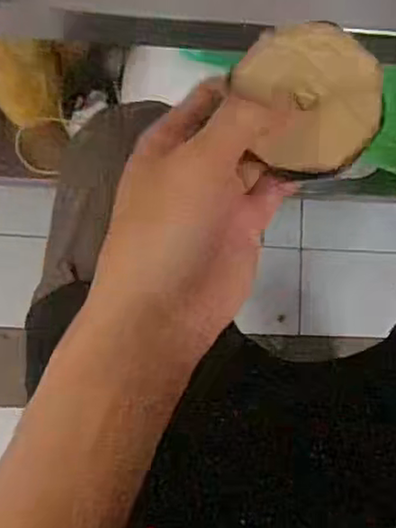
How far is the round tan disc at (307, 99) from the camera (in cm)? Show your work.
Edge pixels: (306, 22), (306, 180)
True size ≈ 7.3 cm
Size in pixels = 180 - 22 = 158 px
Focal length ≈ 650 px
Distance from the camera = focal length × true size / size in pixels = 650 × 7.3 / 158 = 30.0 cm
